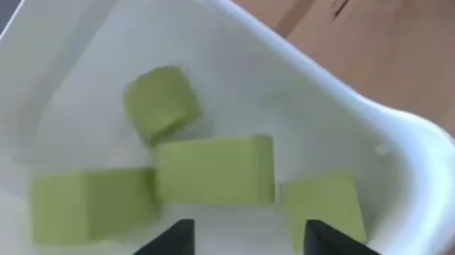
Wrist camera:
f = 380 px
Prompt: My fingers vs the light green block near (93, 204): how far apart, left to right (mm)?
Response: Roughly 65 mm to the left.

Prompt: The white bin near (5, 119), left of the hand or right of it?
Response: The white bin near (5, 119)? left.

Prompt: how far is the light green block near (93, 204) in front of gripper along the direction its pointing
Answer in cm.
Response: About 5.0 cm.

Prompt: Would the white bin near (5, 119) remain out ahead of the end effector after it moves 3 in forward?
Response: yes

